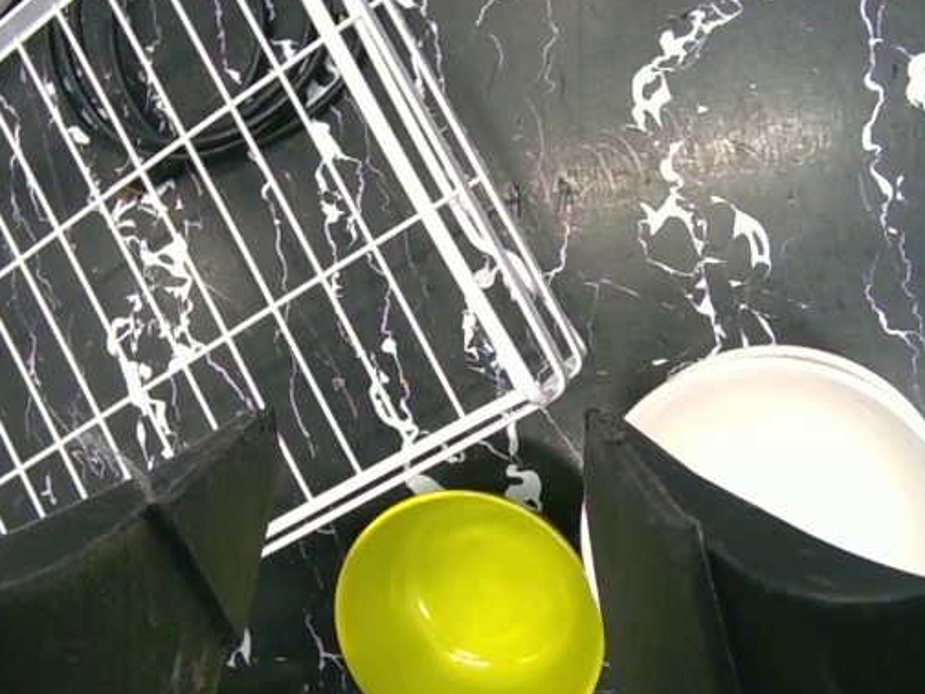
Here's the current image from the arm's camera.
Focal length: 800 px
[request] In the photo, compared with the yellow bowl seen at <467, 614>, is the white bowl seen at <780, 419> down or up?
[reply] up
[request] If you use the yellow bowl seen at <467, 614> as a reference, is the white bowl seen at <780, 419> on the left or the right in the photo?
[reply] right
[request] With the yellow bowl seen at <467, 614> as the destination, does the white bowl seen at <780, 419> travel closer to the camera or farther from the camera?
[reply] farther
